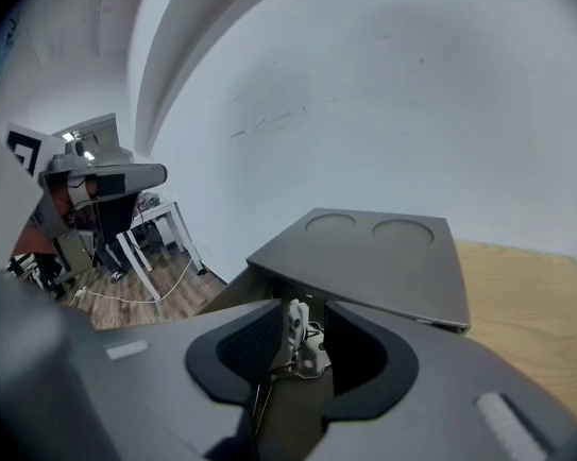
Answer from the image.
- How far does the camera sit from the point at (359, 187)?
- The z-distance from the camera to the point at (359, 187) is 0.276 m.
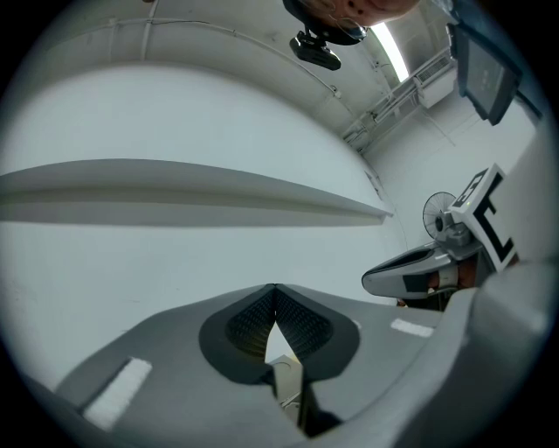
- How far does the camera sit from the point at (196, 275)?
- The z-distance from the camera to the point at (196, 275) is 0.388 m.
